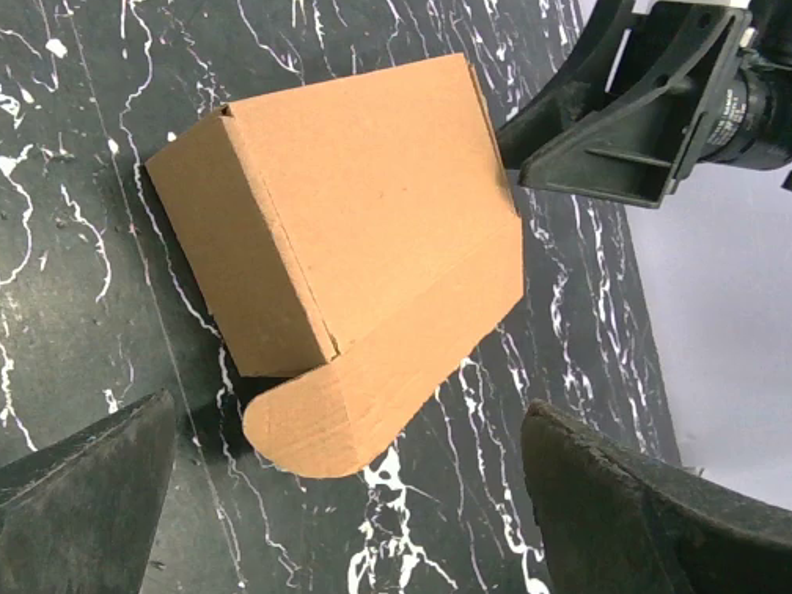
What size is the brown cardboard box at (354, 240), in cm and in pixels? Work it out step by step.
True span ~ 13.4 cm
Edges: (299, 89), (417, 410)
Span in the image = sqrt((417 - 299)**2 + (410 - 89)**2) = 342 px
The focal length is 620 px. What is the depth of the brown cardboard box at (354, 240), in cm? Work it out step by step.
Distance = focal length * true span / span in the image = 620 * 13.4 / 342 = 24.3 cm
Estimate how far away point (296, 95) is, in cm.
22.2
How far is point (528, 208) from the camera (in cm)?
48.0
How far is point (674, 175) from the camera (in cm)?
33.6
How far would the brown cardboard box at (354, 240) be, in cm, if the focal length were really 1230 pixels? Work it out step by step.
Distance = focal length * true span / span in the image = 1230 * 13.4 / 342 = 48.2 cm
